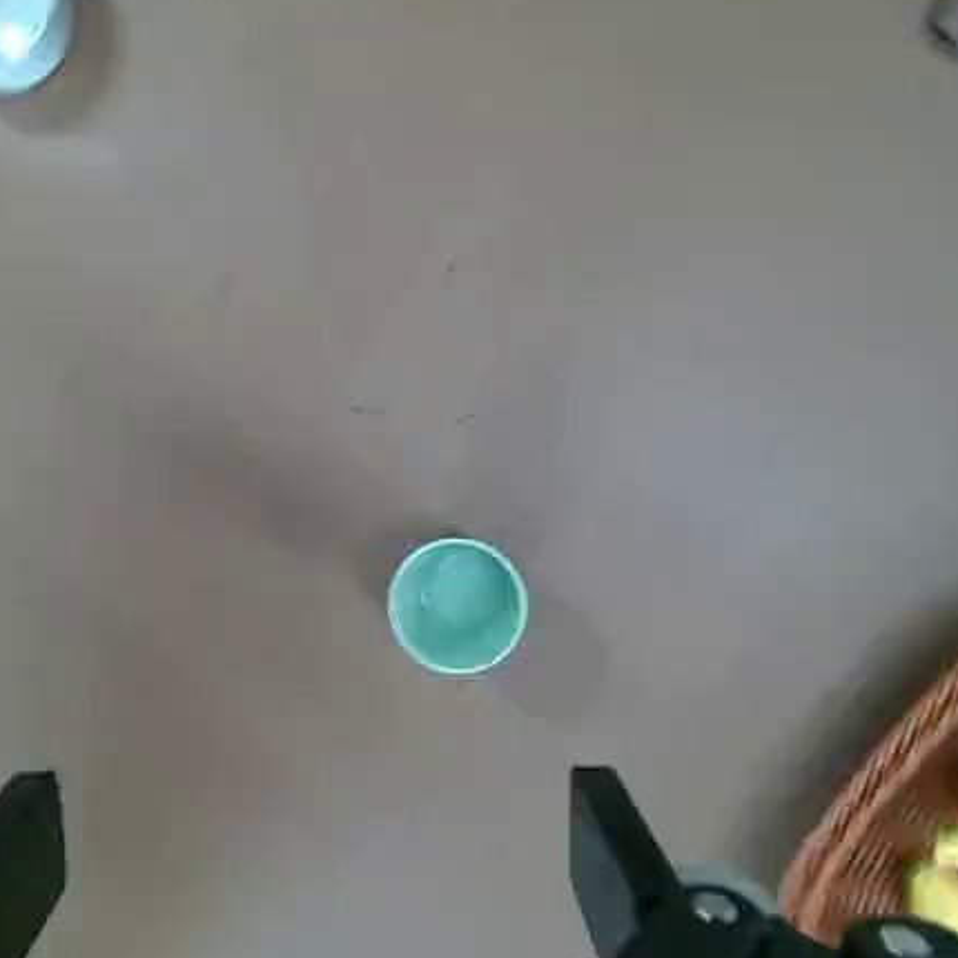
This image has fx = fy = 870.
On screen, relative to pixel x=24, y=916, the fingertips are higher.
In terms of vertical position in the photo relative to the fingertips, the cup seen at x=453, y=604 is further up.
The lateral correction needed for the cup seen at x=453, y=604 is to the right.
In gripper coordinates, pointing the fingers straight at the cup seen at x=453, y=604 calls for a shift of 0.061m to the right and 0.079m down.
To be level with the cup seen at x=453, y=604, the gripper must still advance 0.399m.
